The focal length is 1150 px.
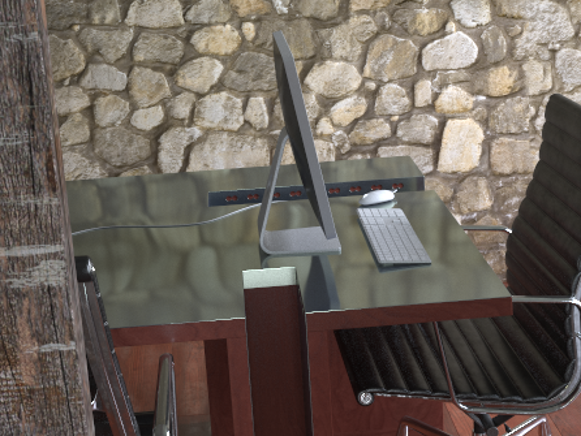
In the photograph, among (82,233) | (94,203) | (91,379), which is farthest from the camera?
(94,203)

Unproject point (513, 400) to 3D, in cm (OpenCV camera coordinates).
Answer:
(50, 41, 257)

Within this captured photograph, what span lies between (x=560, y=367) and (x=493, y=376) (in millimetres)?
160

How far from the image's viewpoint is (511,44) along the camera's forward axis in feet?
14.2

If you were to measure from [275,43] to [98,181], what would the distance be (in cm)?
101

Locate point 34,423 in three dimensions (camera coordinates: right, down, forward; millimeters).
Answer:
(-334, 269, 1510)

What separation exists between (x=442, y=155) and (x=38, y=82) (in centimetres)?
316

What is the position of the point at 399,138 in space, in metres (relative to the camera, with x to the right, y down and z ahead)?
(0.42, -0.30, 4.40)

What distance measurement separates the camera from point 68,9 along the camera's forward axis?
13.8ft

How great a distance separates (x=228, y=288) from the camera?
2492 mm

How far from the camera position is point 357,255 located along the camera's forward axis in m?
2.65

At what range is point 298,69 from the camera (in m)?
4.29

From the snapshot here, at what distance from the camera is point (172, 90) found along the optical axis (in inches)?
169

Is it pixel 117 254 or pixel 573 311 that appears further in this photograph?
pixel 117 254

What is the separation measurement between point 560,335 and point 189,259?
87 cm

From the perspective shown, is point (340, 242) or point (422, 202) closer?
point (340, 242)

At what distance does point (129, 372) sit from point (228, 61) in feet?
3.95

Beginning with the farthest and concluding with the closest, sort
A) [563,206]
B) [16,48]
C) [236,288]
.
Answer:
[563,206]
[236,288]
[16,48]

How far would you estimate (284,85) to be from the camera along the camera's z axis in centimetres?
248

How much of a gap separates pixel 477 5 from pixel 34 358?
3.11 metres

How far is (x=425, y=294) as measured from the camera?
238 centimetres

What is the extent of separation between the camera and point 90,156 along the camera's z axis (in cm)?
434

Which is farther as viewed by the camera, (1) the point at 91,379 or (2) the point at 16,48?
(1) the point at 91,379
